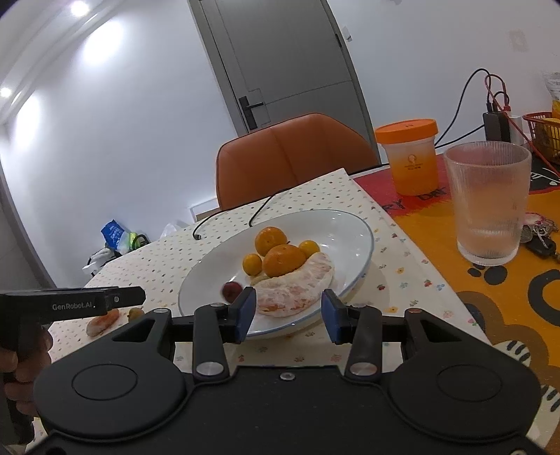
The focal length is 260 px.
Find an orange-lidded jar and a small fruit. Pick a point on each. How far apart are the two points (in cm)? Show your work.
Orange-lidded jar: at (407, 141), depth ≈ 32.4 cm
Small fruit: at (269, 237), depth ≈ 31.1 cm
Offset across the image ≈ 23.2 cm
Depth offset = 32.4 − 31.1 = 1.3 cm
Distance = √(offset across the image² + depth offset²) = √(23.2² + 1.3²) = 23.2 cm
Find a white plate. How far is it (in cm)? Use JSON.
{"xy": [343, 236], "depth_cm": 28.0}
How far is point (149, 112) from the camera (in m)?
1.528
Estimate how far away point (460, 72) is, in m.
0.591
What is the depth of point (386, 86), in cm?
117.9
